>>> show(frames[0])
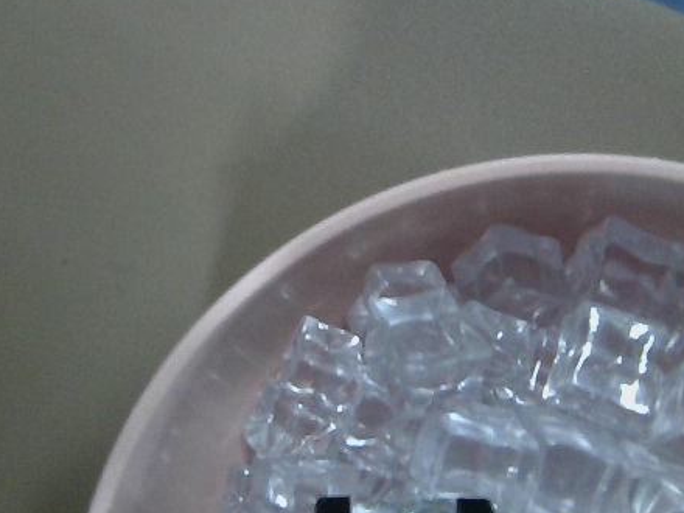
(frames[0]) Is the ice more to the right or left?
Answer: Right
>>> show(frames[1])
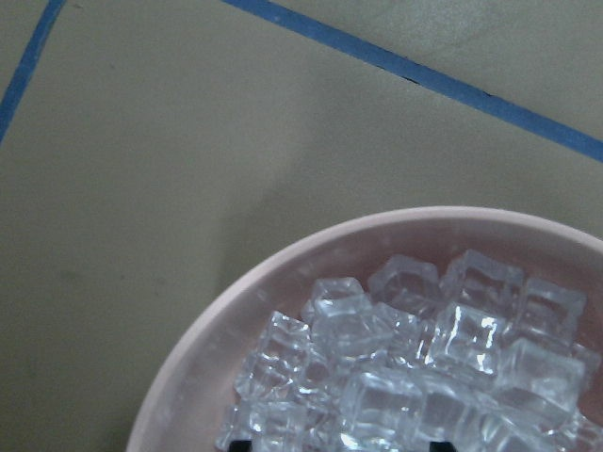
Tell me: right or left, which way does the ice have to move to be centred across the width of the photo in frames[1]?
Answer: Left
